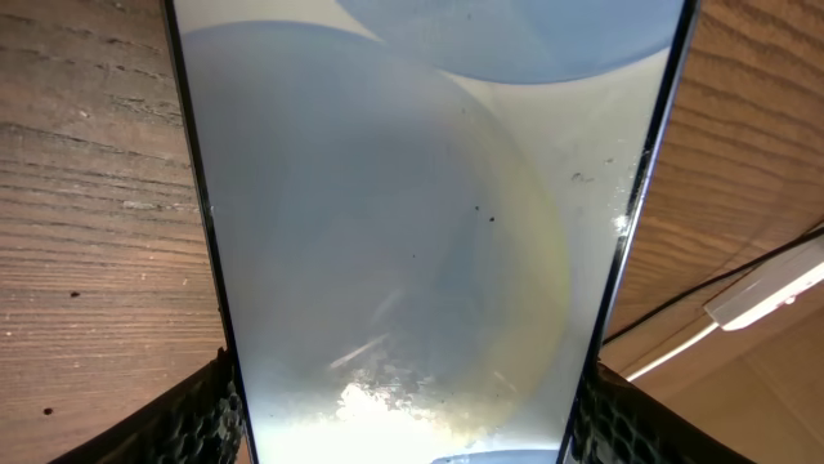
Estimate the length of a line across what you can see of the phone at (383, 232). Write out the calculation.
Actual size ≈ 7.8 cm
Edge pixels: (206, 232), (632, 232)
Size in pixels = 632 − 206 = 426 px
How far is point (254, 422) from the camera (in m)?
0.093
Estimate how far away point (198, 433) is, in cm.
7.6
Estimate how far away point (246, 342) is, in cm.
8.4
